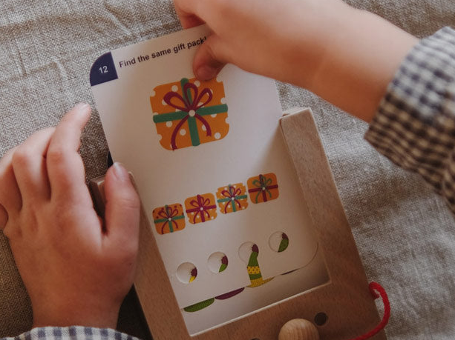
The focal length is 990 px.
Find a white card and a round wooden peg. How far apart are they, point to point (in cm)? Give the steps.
White card: at (204, 166), depth ≈ 54.0 cm
Round wooden peg: at (298, 338), depth ≈ 52.9 cm
Gap across the image ≈ 10.5 cm
Depth gap = 54.0 - 52.9 = 1.1 cm
Distance = √(gap across the image² + depth gap²) = √(10.5² + 1.1²) = 10.6 cm
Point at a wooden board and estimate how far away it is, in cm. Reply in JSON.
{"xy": [266, 322], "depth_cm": 53.8}
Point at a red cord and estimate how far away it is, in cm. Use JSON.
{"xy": [374, 330], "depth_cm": 54.5}
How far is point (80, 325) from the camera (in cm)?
52.7
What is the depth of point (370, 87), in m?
0.48
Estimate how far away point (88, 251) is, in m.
0.52
